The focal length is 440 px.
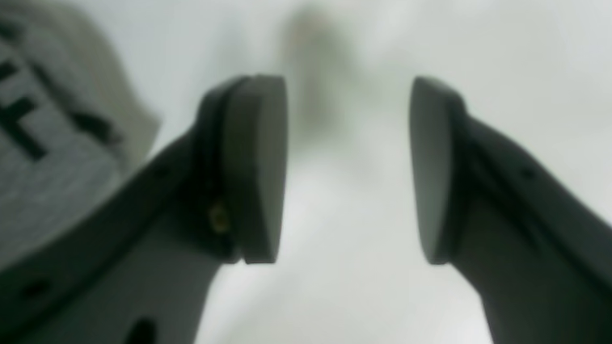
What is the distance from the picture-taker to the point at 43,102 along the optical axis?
0.187 metres

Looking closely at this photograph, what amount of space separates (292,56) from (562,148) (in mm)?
126

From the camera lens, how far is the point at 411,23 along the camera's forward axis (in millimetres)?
187

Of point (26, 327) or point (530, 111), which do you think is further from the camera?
point (530, 111)

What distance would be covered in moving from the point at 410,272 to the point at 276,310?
6.1cm

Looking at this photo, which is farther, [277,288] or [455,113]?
[277,288]

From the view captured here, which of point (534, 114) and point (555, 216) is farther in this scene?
point (534, 114)

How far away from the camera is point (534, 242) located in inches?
2.57

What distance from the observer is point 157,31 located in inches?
7.70

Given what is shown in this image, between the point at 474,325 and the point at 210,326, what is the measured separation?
115 mm

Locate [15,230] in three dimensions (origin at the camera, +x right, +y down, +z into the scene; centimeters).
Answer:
(-11.2, 2.2, 18.6)

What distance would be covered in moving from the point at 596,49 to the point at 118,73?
21.1 centimetres

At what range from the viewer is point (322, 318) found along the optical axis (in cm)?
20.1

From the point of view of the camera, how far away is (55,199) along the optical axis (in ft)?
0.610

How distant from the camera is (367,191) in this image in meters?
0.195

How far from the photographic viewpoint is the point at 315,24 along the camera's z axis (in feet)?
0.622

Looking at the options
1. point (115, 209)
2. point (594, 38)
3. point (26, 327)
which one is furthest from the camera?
point (594, 38)

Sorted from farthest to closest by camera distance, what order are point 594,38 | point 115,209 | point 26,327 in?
point 594,38, point 115,209, point 26,327

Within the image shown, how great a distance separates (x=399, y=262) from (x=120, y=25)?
16.1cm

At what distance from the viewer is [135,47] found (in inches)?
7.76

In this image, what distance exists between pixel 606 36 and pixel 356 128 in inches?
4.70

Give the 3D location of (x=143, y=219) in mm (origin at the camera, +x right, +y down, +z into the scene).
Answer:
(-25, 7, 74)

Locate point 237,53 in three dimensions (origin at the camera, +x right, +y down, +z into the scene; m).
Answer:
(-0.030, -0.052, 0.194)
